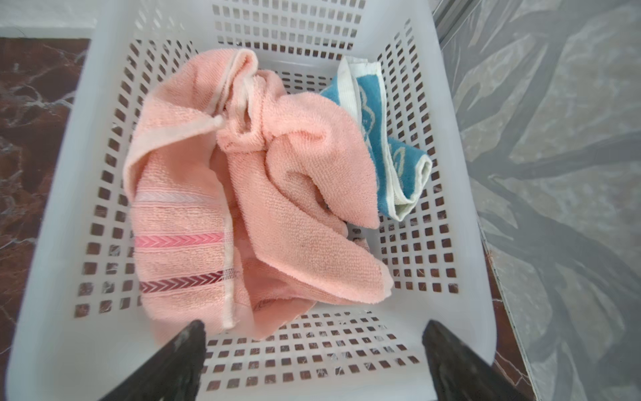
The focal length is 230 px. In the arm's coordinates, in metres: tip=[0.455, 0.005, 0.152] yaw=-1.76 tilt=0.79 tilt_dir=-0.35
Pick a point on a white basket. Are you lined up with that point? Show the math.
White basket: at (350, 353)
Spot straight below the gripper: (288, 303)
Offset right in the image ≈ 0.041 m
Offset up in the image ≈ -0.026 m
Image right, in the arm's axes = (cos(yaw), sin(yaw)) = (cos(-1.76), sin(-1.76)) = (-0.188, -0.982)
Image up, in the arm's axes = (-sin(yaw), cos(yaw)) = (0.982, -0.188)
Move = offset right * image right + offset up * image up = 0.041 * (-0.188, -0.982) + (-0.026) * (0.982, -0.188) = (-0.033, -0.035) m
New position = tip + move = (0.455, 0.005) + (-0.033, -0.035) = (0.422, -0.030) m
Length of the move = sqrt((-0.033)^2 + (-0.035)^2) = 0.048 m
Lined up (within 0.02 m)? 0.048 >= 0.02, so no
